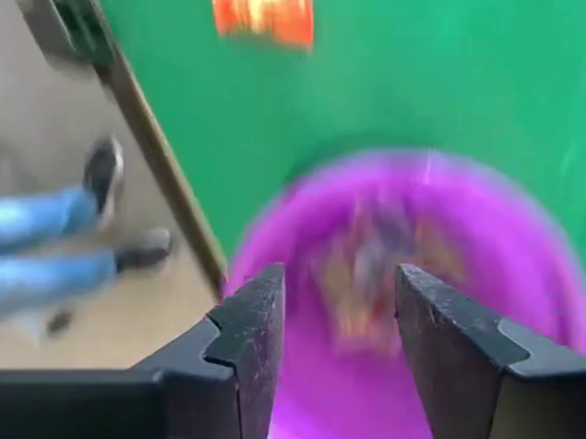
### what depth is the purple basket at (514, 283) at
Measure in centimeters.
about 21.0 cm

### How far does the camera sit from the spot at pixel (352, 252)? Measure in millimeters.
about 284 mm

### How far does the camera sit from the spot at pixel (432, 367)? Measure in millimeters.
about 81 mm

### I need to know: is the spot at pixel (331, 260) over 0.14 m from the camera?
yes

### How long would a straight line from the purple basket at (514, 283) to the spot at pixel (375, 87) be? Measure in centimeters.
about 16.2 cm

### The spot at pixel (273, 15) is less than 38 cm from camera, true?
yes

